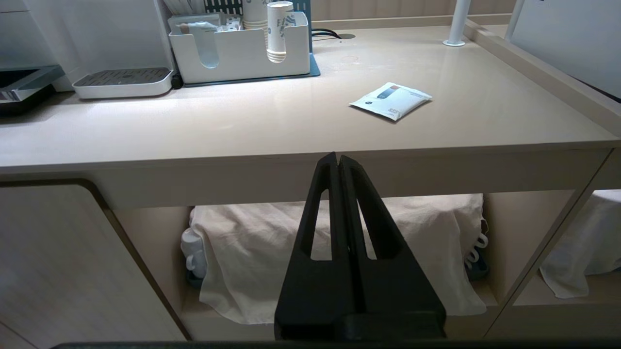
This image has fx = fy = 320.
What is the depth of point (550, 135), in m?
0.47
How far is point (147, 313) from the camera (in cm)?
73.6
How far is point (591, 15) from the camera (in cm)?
56.0
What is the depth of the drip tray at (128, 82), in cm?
63.7
